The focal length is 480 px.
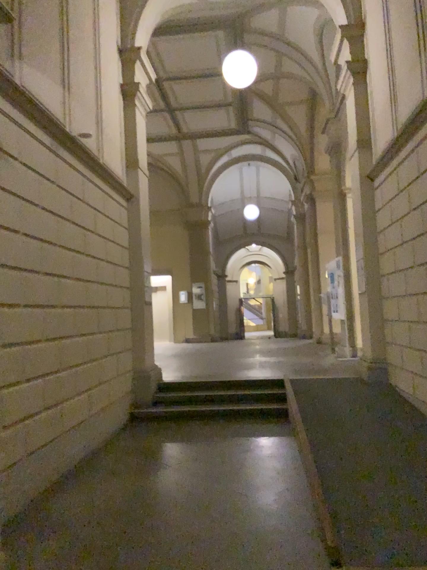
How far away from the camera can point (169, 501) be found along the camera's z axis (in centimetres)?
336

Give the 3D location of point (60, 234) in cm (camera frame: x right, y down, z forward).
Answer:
(-136, -40, 425)

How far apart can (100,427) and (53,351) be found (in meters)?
1.36

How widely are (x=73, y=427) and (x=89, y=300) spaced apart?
4.11ft

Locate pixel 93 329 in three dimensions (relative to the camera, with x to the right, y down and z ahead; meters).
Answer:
(-1.25, 0.53, 4.99)

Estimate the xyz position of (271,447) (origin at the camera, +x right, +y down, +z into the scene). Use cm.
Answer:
(55, 158, 446)

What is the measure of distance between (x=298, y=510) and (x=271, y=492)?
0.33 m

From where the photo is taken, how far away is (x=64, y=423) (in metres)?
4.18

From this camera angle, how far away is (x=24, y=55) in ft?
12.8

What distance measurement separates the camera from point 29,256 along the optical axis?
3674 millimetres

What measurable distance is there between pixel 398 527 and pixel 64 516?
211 cm

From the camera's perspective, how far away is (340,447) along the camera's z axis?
153 inches

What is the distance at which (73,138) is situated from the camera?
473 cm

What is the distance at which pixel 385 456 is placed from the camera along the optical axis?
3.68m

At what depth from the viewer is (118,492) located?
11.7ft

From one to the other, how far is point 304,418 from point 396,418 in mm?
855

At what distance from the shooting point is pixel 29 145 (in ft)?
12.3
